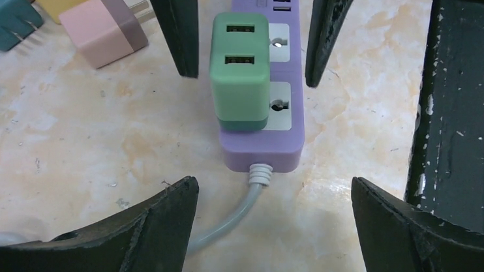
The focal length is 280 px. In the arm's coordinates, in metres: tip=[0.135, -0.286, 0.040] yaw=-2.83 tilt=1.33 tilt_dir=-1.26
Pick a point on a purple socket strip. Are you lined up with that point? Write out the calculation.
Purple socket strip: pixel (269, 147)
Going straight down, the gripper lands at: (274, 199)
Error right in the image ~ -0.002 m
Error up in the image ~ 0.021 m
Image right, in the arm's axes = (cos(yaw), sin(yaw)) = (cos(-2.83), sin(-2.83)) = (-0.952, -0.307)
Image up, in the arm's axes = (-sin(yaw), cos(yaw)) = (0.307, -0.952)
Move = error right * image right + error up * image up = -0.002 * (-0.952, -0.307) + 0.021 * (0.307, -0.952) = (0.008, -0.019) m
Target = tip + move = (0.135, -0.286) + (0.008, -0.019) = (0.143, -0.305) m
Distance to move = sqrt(0.008**2 + (-0.019)**2) = 0.021 m
Lined up (within 0.02 m)? 0.021 >= 0.02, so no
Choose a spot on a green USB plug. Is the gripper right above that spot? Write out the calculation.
Green USB plug: pixel (239, 62)
Going straight down, the gripper lands at: (274, 199)
Error right in the image ~ -0.014 m
Error up in the image ~ 0.038 m
Image right, in the arm's axes = (cos(yaw), sin(yaw)) = (cos(-2.83), sin(-2.83)) = (-0.952, -0.307)
Image up, in the arm's axes = (-sin(yaw), cos(yaw)) = (0.307, -0.952)
Move = error right * image right + error up * image up = -0.014 * (-0.952, -0.307) + 0.038 * (0.307, -0.952) = (0.025, -0.032) m
Target = tip + move = (0.135, -0.286) + (0.025, -0.032) = (0.160, -0.318) m
Distance to move = sqrt(0.025**2 + (-0.032)**2) = 0.041 m
Lined up (within 0.02 m)? 0.041 >= 0.02, so no
